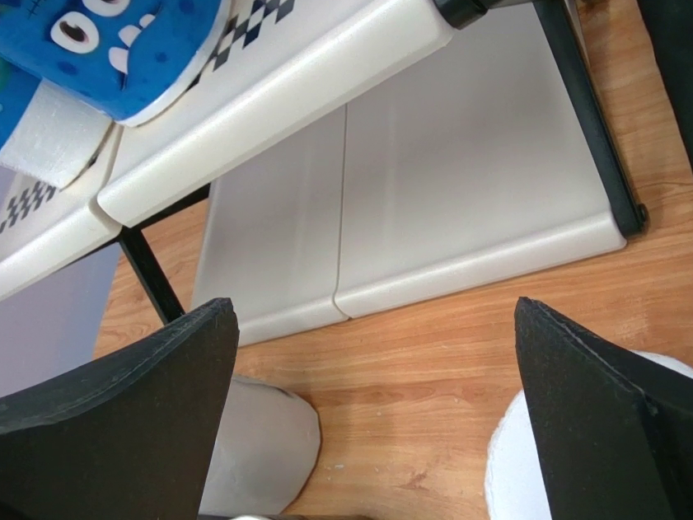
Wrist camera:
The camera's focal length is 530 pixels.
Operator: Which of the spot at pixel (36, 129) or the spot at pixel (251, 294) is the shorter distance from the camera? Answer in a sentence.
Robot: Between the spot at pixel (36, 129) and the spot at pixel (251, 294), the one that comes first in depth is the spot at pixel (36, 129).
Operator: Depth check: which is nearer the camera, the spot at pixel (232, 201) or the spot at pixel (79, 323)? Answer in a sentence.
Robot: Between the spot at pixel (232, 201) and the spot at pixel (79, 323), the one more in the foreground is the spot at pixel (232, 201).
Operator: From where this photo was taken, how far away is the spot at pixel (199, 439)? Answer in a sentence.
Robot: The range from the camera to the spot at pixel (199, 439) is 123 mm.
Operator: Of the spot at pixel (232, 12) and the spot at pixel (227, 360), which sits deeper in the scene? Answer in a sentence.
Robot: Checking the spot at pixel (232, 12) against the spot at pixel (227, 360), the farther from the camera turns out to be the spot at pixel (232, 12).
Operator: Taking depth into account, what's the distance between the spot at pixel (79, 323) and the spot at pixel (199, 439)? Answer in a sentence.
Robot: The distance separating the spot at pixel (79, 323) and the spot at pixel (199, 439) is roughly 816 mm.
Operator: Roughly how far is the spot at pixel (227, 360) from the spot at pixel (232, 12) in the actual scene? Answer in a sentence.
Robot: The segment joining the spot at pixel (227, 360) and the spot at pixel (232, 12) has a length of 217 mm.
